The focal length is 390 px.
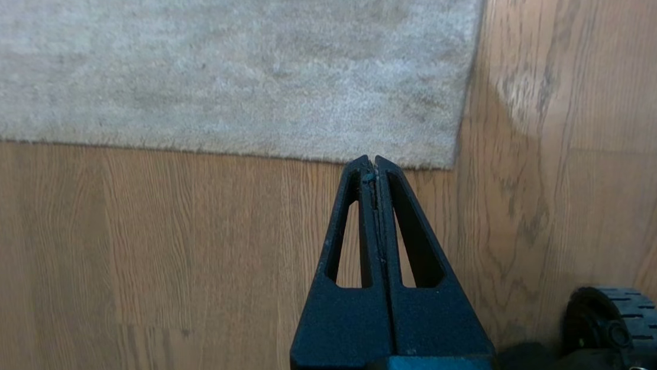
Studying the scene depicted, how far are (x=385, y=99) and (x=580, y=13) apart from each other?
0.868ft

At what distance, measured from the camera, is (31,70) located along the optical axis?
1.699 feet

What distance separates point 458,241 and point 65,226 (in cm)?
59.1

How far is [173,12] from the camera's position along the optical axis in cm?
48.9

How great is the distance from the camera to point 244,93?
1.656 feet

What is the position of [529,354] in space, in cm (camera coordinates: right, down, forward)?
(28.9, 24.4, 53.0)

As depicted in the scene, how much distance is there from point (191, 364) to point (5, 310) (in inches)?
12.54

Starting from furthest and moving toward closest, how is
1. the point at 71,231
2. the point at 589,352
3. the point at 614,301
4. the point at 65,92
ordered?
the point at 71,231
the point at 65,92
the point at 614,301
the point at 589,352

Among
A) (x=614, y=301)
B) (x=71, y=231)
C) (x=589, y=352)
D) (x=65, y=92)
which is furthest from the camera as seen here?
(x=71, y=231)

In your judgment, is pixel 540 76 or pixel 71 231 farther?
pixel 71 231

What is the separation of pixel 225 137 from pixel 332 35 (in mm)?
195

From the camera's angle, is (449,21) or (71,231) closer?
(449,21)

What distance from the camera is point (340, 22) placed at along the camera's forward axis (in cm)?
47.8

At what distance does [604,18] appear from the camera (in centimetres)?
46.3

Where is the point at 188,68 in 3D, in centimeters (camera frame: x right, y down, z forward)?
(-18.3, -15.2, 50.4)

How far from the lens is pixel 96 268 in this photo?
0.597m

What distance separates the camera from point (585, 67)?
47.7 centimetres

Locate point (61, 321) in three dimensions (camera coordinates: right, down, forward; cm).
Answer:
(-43.7, 22.3, 62.3)

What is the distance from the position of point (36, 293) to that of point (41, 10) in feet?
1.408

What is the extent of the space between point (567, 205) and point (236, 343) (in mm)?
537

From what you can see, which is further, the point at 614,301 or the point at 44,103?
the point at 44,103

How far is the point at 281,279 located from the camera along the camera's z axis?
1.877ft

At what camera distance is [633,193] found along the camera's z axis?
1.662 ft
